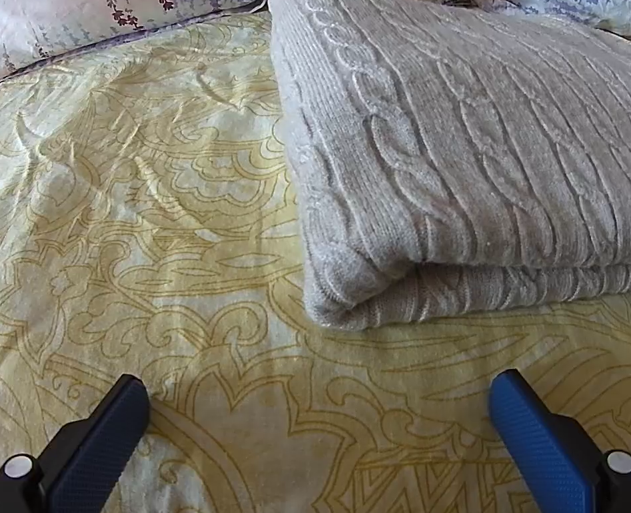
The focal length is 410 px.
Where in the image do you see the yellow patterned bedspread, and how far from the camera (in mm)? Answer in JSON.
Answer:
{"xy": [56, 244], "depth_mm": 146}

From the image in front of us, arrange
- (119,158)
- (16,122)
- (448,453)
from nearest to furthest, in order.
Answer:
1. (448,453)
2. (119,158)
3. (16,122)

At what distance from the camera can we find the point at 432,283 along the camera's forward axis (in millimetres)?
113

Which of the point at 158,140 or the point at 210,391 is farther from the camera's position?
the point at 158,140

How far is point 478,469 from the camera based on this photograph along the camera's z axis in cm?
9.3

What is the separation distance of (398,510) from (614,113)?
0.157 meters

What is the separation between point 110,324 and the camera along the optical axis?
124 millimetres

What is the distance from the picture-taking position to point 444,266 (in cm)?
11.2

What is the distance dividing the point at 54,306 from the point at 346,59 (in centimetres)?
13.6

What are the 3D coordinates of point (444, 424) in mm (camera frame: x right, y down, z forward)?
(35, 46, 102)

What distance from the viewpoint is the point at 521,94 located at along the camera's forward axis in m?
0.117

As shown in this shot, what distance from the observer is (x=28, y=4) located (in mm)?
215

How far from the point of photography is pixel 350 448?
9.9 centimetres

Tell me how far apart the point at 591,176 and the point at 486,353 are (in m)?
0.065

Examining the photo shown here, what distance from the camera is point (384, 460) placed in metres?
0.097

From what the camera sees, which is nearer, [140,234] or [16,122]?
[140,234]

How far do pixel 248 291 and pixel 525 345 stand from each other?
0.296 feet

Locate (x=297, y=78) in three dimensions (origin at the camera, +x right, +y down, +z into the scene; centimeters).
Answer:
(-0.6, -6.3, 13.5)
